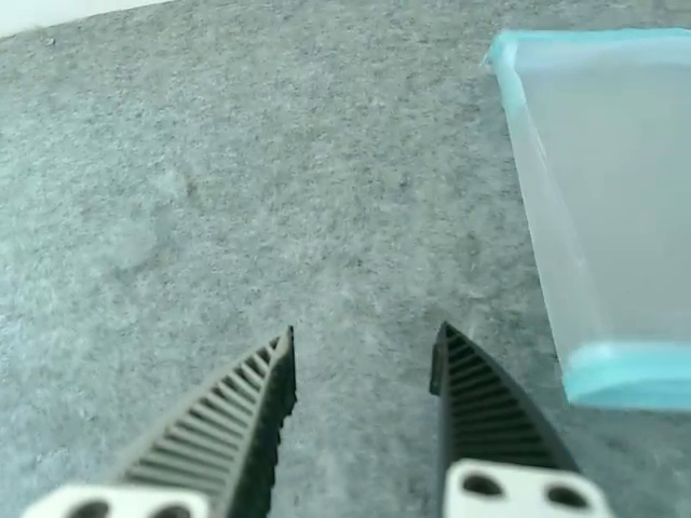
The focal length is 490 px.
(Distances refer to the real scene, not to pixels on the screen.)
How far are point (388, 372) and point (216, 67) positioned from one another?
212 millimetres

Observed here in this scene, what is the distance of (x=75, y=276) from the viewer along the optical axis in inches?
10.00

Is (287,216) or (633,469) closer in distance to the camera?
(633,469)

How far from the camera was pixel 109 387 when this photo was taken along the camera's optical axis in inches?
8.93

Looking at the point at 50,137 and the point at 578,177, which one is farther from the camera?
the point at 50,137

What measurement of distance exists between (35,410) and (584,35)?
33.2 centimetres

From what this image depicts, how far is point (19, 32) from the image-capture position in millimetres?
344

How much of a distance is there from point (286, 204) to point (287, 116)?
5.7cm

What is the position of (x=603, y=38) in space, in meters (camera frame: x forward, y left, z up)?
(0.257, -0.136, 0.119)

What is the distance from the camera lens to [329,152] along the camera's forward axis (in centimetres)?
25.9

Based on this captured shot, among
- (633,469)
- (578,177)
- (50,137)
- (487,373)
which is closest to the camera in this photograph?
(487,373)

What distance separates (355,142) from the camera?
0.259 meters

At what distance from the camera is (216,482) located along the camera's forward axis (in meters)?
0.079

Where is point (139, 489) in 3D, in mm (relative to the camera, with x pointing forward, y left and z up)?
(74, 31, -34)

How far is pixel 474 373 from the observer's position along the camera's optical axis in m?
0.110

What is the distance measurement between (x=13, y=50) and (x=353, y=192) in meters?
0.274

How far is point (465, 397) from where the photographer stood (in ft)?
0.333

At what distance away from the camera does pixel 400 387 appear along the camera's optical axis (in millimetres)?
207

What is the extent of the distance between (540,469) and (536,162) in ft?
0.613

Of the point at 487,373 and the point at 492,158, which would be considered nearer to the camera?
the point at 487,373

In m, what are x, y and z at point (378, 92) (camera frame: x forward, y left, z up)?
(0.270, -0.019, 0.095)

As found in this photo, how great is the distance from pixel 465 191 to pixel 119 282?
0.179 meters

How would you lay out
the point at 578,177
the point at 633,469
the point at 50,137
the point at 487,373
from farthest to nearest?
the point at 50,137
the point at 578,177
the point at 633,469
the point at 487,373
